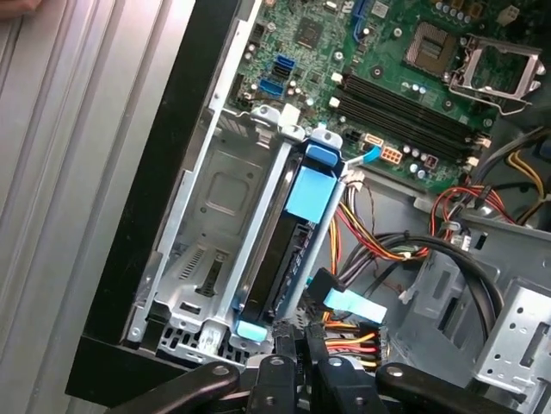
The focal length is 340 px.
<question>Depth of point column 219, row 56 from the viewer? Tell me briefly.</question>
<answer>161 millimetres from the camera.</answer>
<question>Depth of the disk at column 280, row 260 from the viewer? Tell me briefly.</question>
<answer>195 millimetres from the camera.</answer>
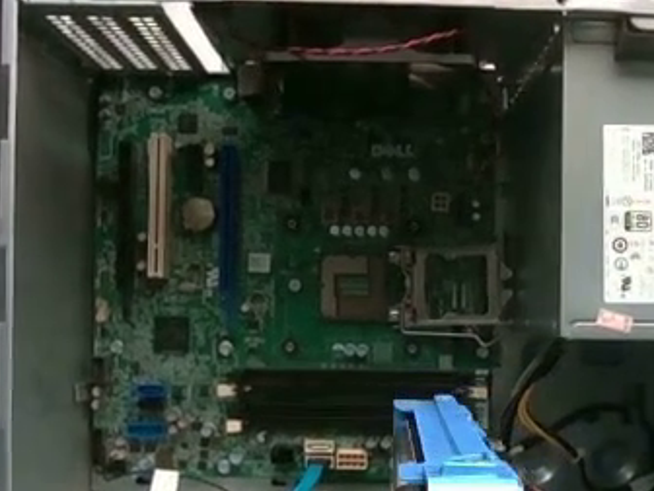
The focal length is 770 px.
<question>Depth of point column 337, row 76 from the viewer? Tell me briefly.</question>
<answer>372 millimetres from the camera.</answer>
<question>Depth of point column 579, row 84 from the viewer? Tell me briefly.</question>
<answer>330 millimetres from the camera.</answer>
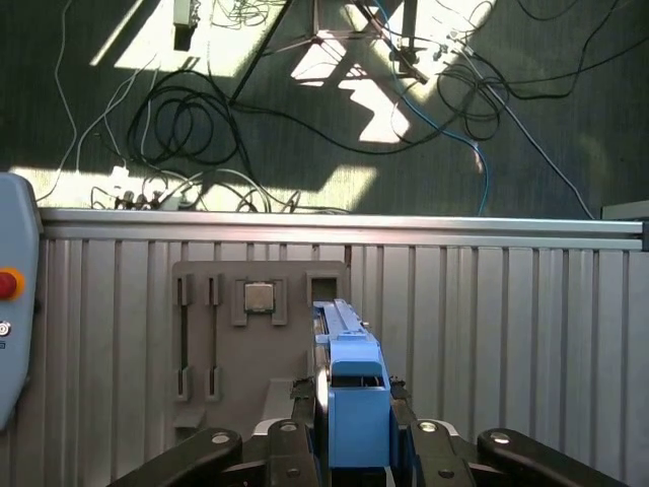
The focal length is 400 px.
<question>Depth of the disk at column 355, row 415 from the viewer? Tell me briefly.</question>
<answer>131 millimetres from the camera.</answer>
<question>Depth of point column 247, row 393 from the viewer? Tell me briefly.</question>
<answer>477 millimetres from the camera.</answer>
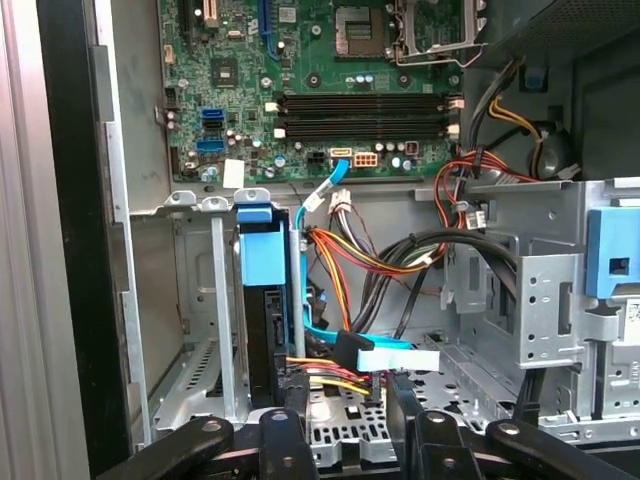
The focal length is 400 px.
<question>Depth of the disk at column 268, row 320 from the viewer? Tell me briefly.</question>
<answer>204 millimetres from the camera.</answer>
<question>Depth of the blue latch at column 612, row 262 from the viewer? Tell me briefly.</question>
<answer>200 millimetres from the camera.</answer>
